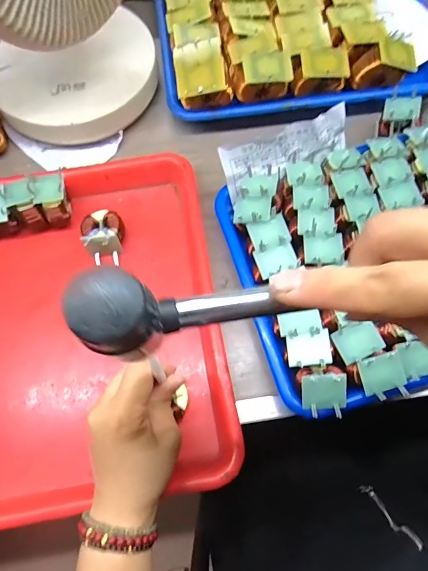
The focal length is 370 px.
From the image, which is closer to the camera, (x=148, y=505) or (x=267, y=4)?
(x=148, y=505)

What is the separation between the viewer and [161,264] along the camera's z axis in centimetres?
39.4

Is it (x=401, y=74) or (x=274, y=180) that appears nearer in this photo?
(x=274, y=180)

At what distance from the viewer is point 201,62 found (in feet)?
1.349

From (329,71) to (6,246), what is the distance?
0.383 metres

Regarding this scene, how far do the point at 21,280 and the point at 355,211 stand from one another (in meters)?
0.334

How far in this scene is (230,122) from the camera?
46.1 cm

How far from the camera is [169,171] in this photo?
1.383ft

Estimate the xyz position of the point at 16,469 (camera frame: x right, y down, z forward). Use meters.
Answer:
(-0.175, 0.165, 0.317)

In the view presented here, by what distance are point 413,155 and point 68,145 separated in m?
0.375

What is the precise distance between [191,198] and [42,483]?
30.4cm

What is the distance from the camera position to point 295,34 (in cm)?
43.7

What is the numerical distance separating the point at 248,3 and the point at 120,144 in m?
0.212

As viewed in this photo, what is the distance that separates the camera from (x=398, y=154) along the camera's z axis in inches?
14.88

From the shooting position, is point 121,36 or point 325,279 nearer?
point 325,279

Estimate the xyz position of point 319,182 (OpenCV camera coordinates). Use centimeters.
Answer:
(10.3, -9.6, 37.1)

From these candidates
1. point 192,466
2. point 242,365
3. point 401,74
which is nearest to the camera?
point 192,466

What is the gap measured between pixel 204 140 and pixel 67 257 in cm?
20.7

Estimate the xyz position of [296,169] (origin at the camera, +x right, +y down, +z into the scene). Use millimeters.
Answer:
(83, -111, 381)

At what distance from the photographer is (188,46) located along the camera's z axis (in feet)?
1.407

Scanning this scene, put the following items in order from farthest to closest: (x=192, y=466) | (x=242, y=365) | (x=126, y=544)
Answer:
(x=242, y=365)
(x=192, y=466)
(x=126, y=544)

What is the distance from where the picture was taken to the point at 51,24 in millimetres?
354

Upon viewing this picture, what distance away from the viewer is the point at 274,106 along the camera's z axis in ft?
1.459
